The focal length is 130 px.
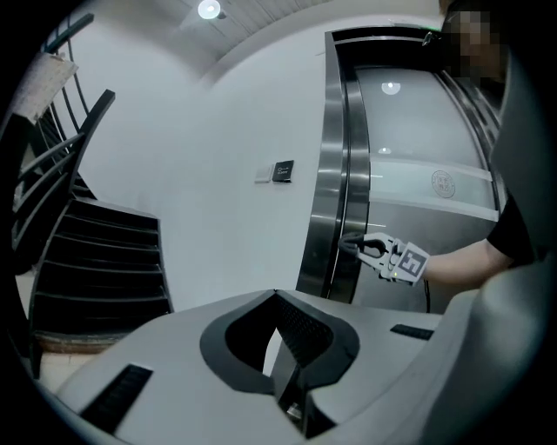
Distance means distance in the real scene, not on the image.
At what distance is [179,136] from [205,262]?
1713 mm

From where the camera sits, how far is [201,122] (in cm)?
112.2

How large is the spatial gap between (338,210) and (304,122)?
48.3 centimetres

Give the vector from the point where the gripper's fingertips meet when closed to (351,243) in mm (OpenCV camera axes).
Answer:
(178, 13, 203)

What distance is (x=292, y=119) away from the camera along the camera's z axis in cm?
58.8

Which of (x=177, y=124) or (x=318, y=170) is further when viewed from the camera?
(x=177, y=124)

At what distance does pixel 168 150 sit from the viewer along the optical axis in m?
1.35

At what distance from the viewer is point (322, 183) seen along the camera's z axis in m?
0.40

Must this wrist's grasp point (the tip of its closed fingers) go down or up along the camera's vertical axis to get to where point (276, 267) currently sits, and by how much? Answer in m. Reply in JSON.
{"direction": "down", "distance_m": 0.120}

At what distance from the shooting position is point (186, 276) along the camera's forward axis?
755 mm

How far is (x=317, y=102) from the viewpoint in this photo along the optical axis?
53.8 centimetres

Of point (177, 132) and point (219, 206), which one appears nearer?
point (219, 206)

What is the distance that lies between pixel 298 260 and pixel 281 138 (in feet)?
1.85

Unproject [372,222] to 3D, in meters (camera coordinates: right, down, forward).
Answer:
(0.383, 0.016, 0.478)

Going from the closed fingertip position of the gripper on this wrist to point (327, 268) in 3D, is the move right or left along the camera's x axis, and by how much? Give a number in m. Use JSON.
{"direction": "right", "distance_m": 0.125}

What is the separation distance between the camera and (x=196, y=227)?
2.611 ft

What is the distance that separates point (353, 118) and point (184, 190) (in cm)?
138.8

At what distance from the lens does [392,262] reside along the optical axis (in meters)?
0.24

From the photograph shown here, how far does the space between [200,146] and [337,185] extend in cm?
128.9

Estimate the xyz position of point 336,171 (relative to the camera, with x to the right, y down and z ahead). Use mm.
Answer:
(178, -146, 379)

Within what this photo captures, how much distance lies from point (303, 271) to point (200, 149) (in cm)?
132.0

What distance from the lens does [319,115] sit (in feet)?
1.68

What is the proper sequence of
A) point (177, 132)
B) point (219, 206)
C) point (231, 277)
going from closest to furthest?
point (231, 277) < point (219, 206) < point (177, 132)

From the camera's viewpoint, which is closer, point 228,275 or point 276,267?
point 276,267

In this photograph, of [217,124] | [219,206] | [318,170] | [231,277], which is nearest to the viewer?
[318,170]

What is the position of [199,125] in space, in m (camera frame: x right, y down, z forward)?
(-0.866, -1.011, 1.121)

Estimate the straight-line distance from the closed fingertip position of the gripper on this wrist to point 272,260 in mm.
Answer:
366
